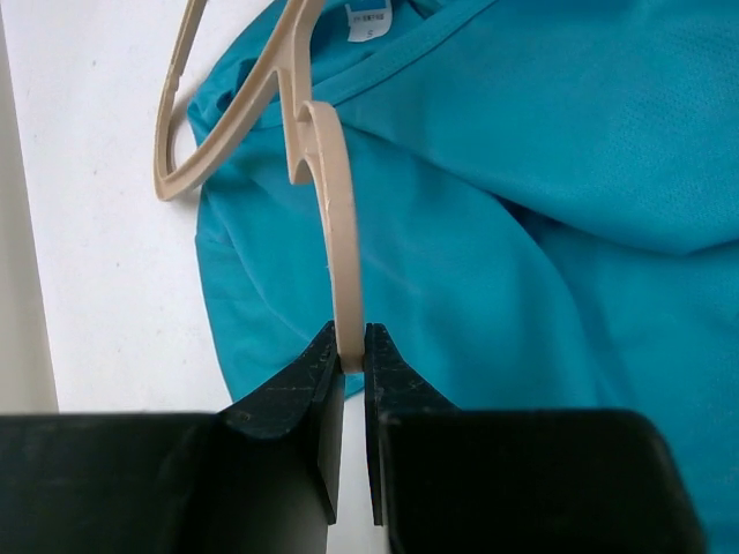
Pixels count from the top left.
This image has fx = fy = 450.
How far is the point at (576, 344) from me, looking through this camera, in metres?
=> 0.166 metres
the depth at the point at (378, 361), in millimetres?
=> 105 millimetres
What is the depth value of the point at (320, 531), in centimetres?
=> 7.7 centimetres
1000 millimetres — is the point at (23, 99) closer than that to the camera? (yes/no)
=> yes
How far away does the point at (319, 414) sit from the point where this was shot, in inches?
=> 3.0 inches
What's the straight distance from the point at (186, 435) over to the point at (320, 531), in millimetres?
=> 55 millimetres
